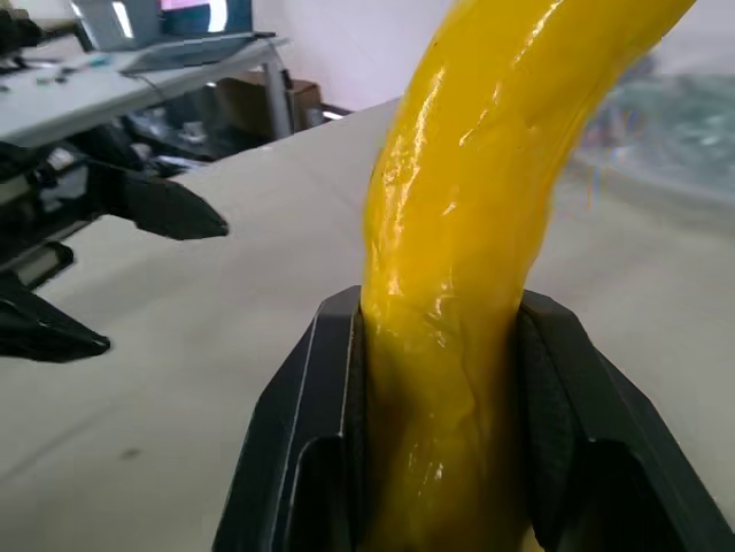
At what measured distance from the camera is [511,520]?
67 mm

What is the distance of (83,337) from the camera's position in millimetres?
149

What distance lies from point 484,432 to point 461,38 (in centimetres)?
6.1

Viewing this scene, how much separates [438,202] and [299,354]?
31mm

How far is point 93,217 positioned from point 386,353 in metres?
0.209

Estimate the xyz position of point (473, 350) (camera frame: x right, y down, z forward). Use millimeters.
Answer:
(17, 11, 68)

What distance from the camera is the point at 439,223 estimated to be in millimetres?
70

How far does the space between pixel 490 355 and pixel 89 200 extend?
21.9 centimetres

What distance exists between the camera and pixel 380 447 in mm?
68

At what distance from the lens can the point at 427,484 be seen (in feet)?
0.214

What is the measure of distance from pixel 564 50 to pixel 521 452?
0.203 ft

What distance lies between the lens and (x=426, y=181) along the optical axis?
7.2 centimetres

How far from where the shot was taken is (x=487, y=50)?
0.070m

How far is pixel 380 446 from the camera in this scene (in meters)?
0.068

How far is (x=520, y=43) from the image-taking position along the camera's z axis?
6.8 cm

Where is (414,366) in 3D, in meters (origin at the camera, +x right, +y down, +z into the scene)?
(0.008, 0.014, 0.068)

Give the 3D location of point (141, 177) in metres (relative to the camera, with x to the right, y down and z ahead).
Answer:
(-0.106, -0.047, 0.217)
